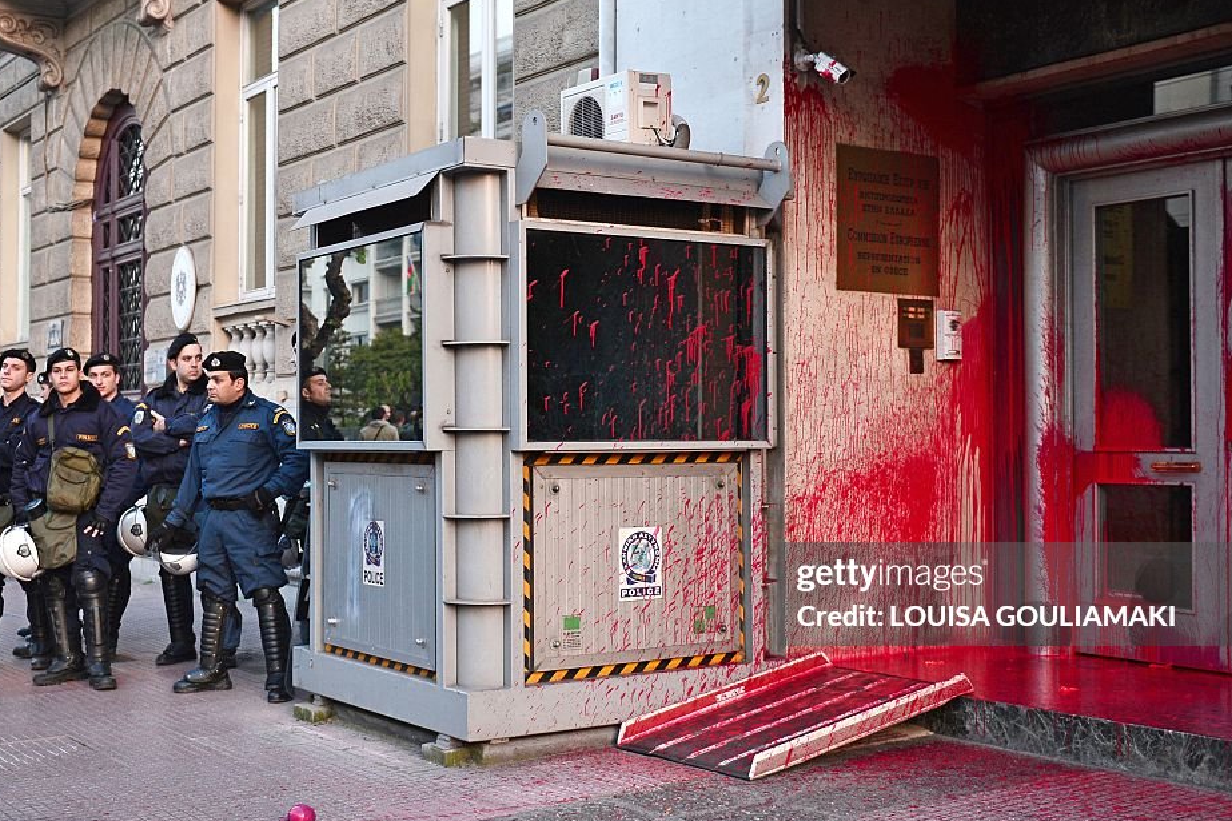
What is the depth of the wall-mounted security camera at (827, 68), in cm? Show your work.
Edge pixels: (793, 55), (851, 76)
Actual span ≈ 31.6 cm
Apparent span = sqrt((851 - 793)^2 + (76 - 55)^2) = 62 px
Focal length ≈ 1530 px
Depth = focal length * actual span / apparent span = 1530 * 31.6 / 62 = 779.8 cm
